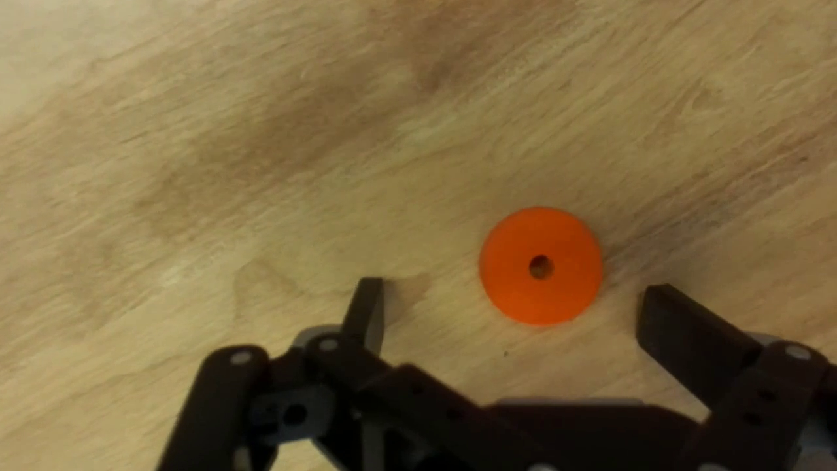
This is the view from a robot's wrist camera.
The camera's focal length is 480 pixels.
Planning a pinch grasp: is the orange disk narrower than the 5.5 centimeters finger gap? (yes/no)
Yes.

